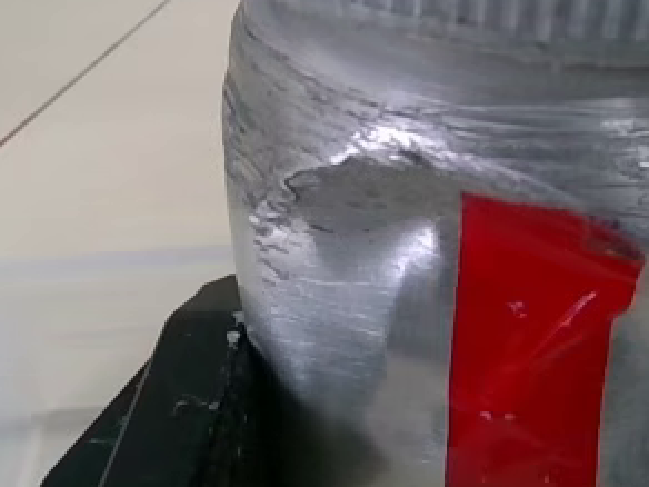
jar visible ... 1
